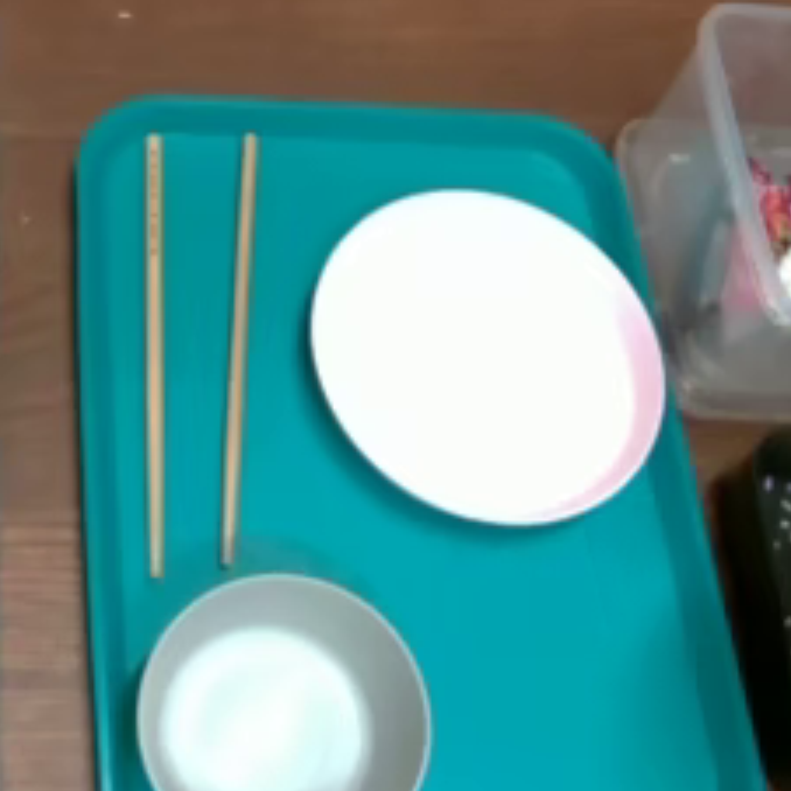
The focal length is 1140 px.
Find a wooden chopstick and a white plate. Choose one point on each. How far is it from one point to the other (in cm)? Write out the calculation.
Wooden chopstick: pixel (243, 239), depth ≈ 58.7 cm
White plate: pixel (484, 351), depth ≈ 58.8 cm
Difference in the image plane ≈ 13.7 cm
Depth difference = 58.8 − 58.7 = 0.1 cm
Distance = √(difference in the image plane² + depth difference²) = √(13.7² + 0.1²) = 13.7 cm
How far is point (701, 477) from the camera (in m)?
0.59
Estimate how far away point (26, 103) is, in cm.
59.9
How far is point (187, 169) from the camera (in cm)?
59.8
